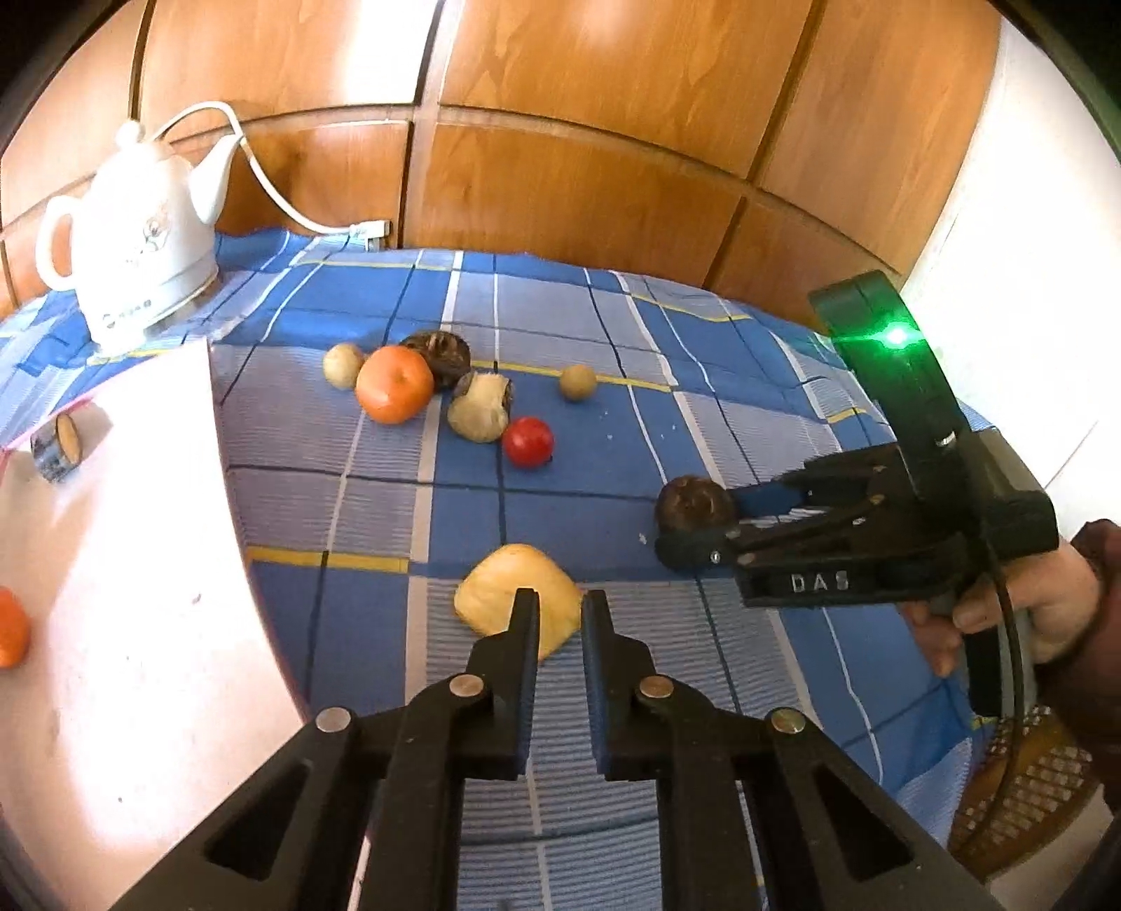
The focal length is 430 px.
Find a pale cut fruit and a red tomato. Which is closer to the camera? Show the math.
Pale cut fruit: pixel (484, 596), depth ≈ 15.2 cm
Red tomato: pixel (527, 441), depth ≈ 21.3 cm
Depths: 15.2 < 21.3
Answer: pale cut fruit
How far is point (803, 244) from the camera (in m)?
0.458
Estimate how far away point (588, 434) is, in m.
0.256
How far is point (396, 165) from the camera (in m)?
0.335
